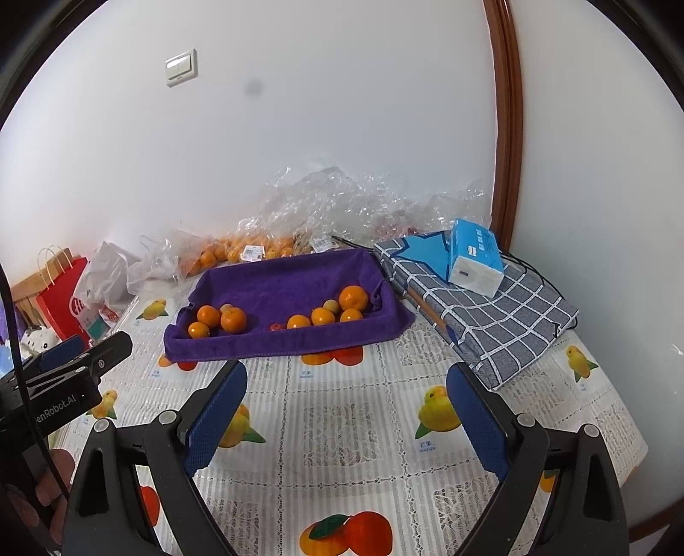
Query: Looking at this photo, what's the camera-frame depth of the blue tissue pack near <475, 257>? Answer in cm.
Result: ~37.9 cm
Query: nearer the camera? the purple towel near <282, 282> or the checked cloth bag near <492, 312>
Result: the checked cloth bag
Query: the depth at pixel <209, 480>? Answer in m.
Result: ~0.196 m
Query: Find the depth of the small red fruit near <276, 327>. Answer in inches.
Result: ~14.3 in
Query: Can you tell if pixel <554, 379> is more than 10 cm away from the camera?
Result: yep
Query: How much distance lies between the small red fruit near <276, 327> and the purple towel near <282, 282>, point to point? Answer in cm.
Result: ~14.2 cm
